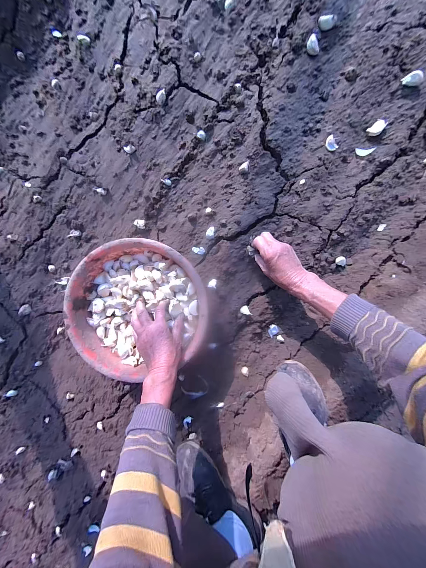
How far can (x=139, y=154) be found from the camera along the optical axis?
1.644 feet

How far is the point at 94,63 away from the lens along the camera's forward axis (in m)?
0.492

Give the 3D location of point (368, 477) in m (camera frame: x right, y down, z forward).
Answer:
(0.104, 0.130, 0.146)

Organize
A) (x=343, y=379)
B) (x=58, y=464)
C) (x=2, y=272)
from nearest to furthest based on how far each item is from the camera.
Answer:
(x=343, y=379) → (x=2, y=272) → (x=58, y=464)

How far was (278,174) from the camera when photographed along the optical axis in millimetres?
480

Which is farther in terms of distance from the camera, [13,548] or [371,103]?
[13,548]

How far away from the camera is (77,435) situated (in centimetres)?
59.5

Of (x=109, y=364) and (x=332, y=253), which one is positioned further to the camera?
(x=332, y=253)

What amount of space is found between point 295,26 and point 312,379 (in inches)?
29.90

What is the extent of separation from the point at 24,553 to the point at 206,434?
73.1 centimetres

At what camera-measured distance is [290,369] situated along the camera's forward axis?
473mm

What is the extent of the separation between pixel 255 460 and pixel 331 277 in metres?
0.472

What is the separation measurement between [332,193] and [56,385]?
0.850 meters

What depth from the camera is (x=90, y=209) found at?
52.3 cm

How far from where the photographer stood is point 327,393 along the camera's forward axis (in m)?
0.478

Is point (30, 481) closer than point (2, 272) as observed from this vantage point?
No

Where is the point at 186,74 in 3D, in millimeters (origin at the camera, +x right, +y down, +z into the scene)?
(-58, -455, 471)

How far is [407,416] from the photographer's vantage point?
0.269m

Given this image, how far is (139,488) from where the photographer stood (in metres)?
0.265

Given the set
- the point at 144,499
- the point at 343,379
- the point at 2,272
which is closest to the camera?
the point at 144,499

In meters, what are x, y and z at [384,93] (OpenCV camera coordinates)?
(0.368, -0.410, 0.467)

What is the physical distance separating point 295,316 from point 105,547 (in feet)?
1.582

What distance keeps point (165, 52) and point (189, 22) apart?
8.3cm
